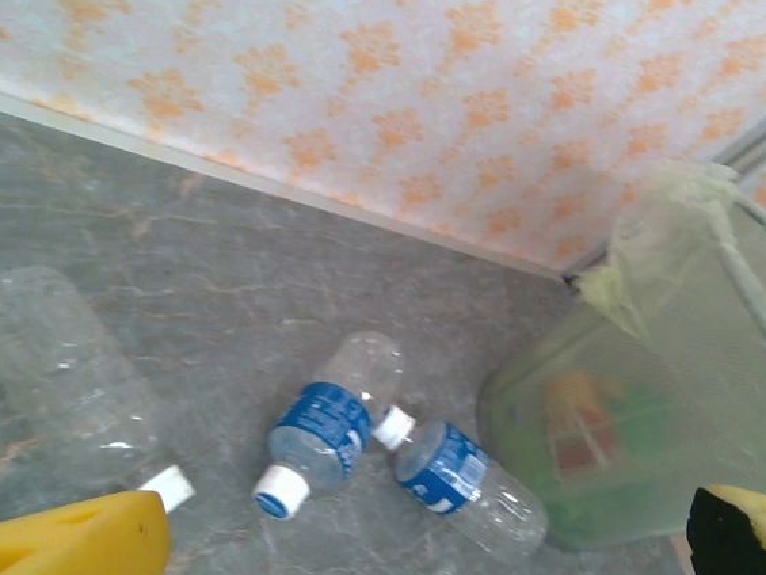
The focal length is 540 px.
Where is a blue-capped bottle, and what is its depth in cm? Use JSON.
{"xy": [317, 442], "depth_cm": 35.4}
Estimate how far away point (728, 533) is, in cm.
8.2
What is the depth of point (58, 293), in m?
0.304
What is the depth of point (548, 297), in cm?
76.2
